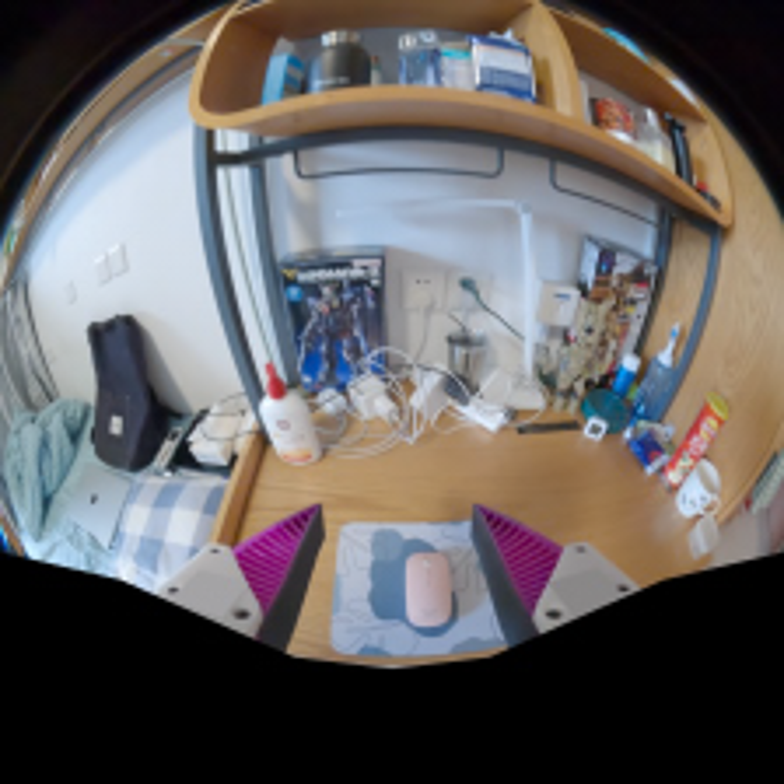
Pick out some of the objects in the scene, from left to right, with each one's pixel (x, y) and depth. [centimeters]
white bottle: [285, 414]; 45.6 cm
robot model box: [334, 299]; 54.0 cm
blue mouse pad: [369, 565]; 38.9 cm
pink computer mouse: [428, 575]; 34.3 cm

